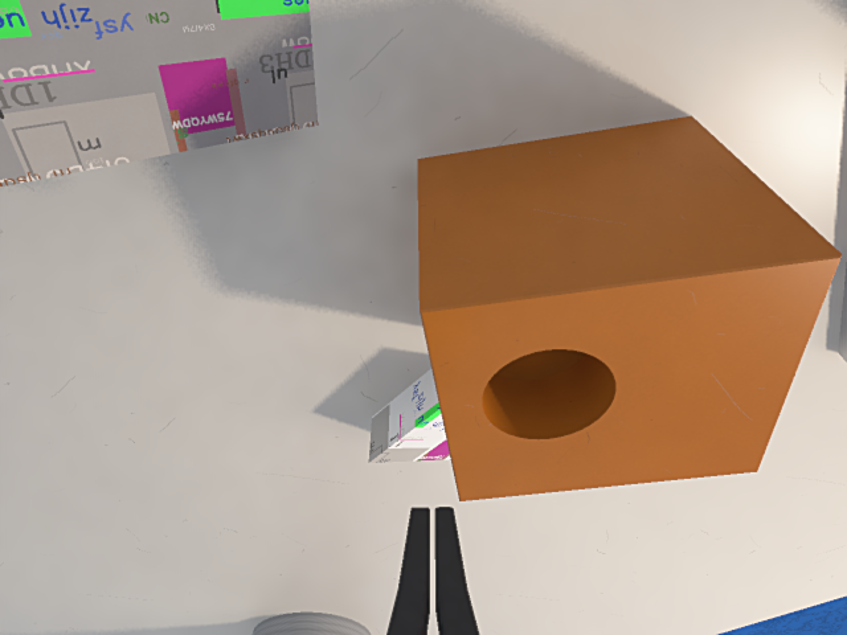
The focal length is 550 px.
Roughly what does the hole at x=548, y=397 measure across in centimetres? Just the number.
3.3

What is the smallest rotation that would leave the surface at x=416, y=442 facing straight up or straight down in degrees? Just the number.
27

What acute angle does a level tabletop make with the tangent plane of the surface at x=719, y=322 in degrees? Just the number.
0

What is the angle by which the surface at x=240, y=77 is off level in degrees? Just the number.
34

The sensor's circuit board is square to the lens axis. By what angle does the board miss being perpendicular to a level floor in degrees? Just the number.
50

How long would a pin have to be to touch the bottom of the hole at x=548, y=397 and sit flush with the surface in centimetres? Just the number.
2.2

